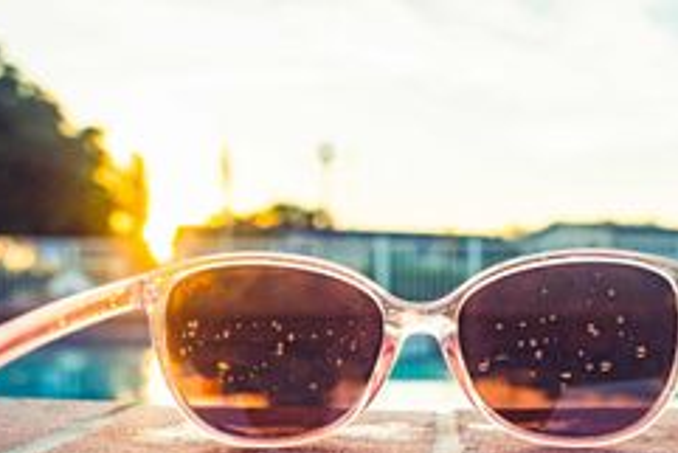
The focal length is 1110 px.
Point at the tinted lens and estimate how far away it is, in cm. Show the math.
Location: (572, 347)
Endpoints: (462, 353), (676, 339)
Size in pixels = sqrt((676 - 462)^2 + (353 - 339)^2) = 214 px
Real size ≈ 6.0 cm
Depth = focal length * real size / size in pixels = 1110 * 6.0 / 214 = 31.1 cm
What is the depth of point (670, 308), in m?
0.299
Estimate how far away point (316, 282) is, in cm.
32.3
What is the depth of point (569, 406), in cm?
29.5
